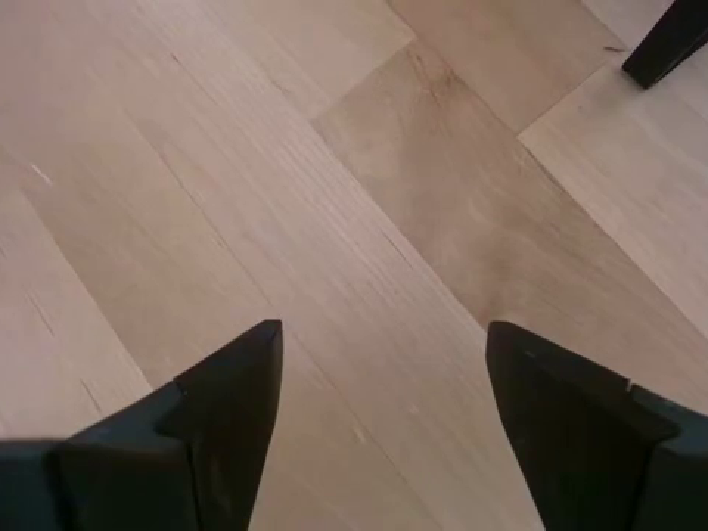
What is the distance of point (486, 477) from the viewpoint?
0.453 feet

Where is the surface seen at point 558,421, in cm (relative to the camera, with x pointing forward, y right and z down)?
(7.9, 3.4, 2.6)

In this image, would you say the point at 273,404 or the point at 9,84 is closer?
the point at 273,404

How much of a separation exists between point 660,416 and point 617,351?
8.5cm

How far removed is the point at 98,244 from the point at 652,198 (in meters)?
0.178

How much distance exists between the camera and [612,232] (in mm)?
146

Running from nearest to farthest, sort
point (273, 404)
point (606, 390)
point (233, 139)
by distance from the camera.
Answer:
point (606, 390) → point (273, 404) → point (233, 139)

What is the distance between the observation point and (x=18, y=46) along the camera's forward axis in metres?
0.172

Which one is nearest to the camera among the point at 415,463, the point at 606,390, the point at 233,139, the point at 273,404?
the point at 606,390

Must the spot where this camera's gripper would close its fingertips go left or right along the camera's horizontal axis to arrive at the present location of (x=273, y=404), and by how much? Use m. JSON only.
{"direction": "left", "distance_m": 0.024}

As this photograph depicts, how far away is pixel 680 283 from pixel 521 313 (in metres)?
0.047

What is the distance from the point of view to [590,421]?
0.070 m

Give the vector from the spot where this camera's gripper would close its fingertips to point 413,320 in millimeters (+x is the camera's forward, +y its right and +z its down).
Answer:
(38, 10, -2)

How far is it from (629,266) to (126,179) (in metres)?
0.164

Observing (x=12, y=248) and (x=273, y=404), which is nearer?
(x=273, y=404)

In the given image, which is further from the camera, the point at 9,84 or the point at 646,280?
the point at 9,84

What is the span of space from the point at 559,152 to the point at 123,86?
15.0 centimetres

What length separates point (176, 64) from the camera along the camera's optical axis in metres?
0.165

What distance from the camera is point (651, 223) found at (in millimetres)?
146

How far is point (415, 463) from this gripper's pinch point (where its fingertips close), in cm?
5.1

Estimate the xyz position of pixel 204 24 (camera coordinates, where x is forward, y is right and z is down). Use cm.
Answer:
(16.5, -5.3, -8.5)

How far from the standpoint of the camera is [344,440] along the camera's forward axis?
14.3cm

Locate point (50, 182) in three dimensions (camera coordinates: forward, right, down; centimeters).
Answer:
(16.2, -10.5, -2.9)

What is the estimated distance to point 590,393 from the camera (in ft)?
0.233

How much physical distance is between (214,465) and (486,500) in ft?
0.335

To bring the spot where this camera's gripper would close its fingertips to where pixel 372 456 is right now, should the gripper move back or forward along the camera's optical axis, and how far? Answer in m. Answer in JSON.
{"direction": "forward", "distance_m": 0.032}

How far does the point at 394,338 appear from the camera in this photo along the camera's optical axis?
147 millimetres
